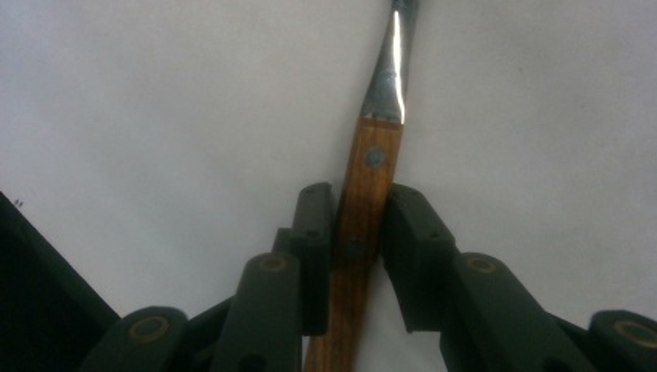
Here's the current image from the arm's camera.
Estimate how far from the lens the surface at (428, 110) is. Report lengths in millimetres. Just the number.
105

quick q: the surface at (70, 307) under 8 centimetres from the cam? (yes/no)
No.

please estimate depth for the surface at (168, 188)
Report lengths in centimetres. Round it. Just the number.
11

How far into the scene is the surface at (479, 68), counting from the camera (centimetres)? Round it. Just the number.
10

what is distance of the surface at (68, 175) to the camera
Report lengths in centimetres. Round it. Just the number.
12

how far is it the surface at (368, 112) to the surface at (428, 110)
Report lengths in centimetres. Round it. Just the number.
3

